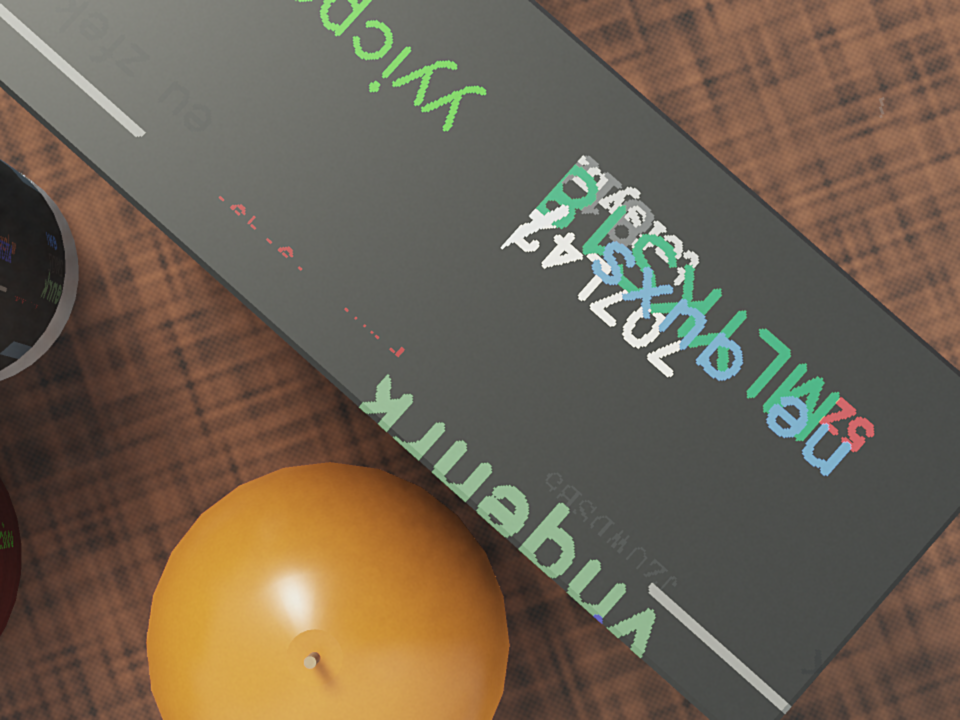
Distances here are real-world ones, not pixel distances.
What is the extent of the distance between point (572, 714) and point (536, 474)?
8.78 inches

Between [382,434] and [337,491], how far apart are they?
2.42 inches

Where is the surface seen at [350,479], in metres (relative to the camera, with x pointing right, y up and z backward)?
(-0.029, -0.026, -0.409)

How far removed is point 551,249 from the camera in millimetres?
250

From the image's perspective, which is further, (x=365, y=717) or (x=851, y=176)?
(x=851, y=176)

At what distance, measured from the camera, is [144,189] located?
25.1 cm

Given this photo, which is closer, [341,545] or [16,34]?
[16,34]

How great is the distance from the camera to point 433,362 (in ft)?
0.818

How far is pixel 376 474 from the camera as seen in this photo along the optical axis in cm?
41.5

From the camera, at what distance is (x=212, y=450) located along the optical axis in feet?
1.519

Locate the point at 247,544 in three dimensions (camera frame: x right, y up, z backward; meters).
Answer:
(-0.050, -0.039, -0.395)

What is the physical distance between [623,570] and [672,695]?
0.723ft

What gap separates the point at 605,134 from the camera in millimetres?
251

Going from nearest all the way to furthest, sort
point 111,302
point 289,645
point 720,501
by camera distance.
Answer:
1. point 720,501
2. point 289,645
3. point 111,302

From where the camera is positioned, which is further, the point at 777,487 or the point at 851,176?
the point at 851,176

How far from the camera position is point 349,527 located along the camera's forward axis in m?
0.395

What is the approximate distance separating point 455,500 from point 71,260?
0.370 ft

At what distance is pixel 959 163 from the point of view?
468mm

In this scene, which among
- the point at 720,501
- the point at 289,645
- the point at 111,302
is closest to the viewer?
the point at 720,501

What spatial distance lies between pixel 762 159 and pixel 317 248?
23.9 cm

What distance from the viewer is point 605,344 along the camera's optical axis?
249 millimetres

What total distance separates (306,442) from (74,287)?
7.0 centimetres

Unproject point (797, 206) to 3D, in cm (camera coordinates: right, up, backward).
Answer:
(8.0, 3.9, -46.7)
